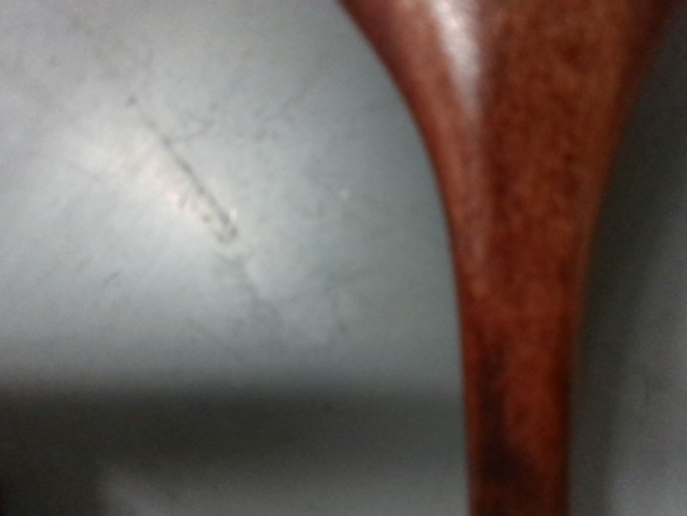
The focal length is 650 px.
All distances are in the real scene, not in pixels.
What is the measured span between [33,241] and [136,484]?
0.084 ft

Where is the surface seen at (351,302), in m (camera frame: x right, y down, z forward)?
(0.000, 0.004, 0.061)

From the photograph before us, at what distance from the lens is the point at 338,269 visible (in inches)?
2.39

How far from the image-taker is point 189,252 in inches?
2.40

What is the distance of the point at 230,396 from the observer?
63 millimetres

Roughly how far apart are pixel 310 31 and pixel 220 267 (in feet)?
0.07

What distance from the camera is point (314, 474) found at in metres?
0.06

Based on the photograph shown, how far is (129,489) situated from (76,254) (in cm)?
2.4

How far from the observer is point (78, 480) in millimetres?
65

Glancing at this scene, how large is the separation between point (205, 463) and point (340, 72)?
0.04m

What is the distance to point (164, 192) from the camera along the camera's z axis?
6.0 cm

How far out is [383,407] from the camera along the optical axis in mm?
63

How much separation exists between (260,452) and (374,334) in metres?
0.02

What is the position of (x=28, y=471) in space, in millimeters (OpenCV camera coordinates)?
(-32, 21, 65)

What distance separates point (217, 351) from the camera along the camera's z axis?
6.2 centimetres

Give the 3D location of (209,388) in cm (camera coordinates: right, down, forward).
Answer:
(-1.4, 1.3, 6.3)

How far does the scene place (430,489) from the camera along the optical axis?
6.4 cm
